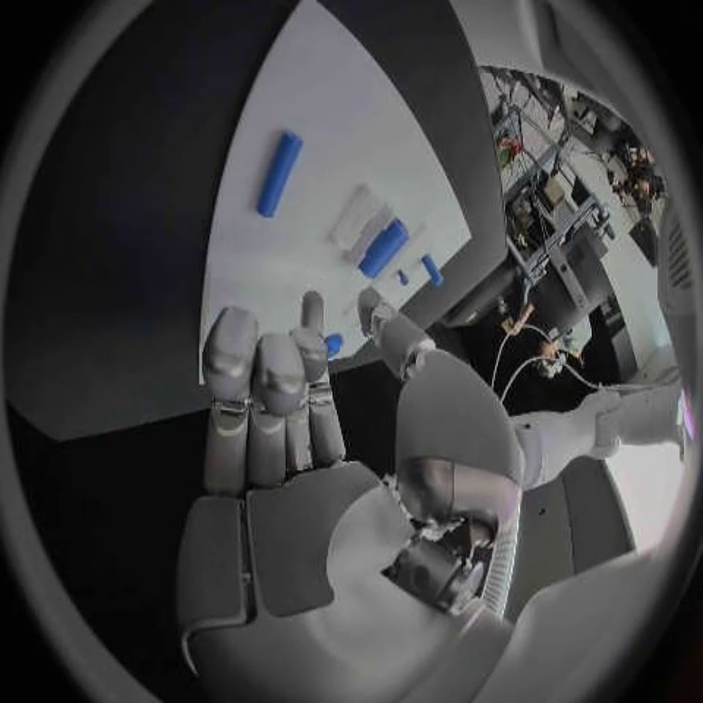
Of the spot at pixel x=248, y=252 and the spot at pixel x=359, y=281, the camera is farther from the spot at pixel x=359, y=281.
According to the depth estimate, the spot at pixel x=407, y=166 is 148 millimeters from the camera.
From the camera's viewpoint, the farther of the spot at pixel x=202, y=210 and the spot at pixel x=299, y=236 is the spot at pixel x=299, y=236.
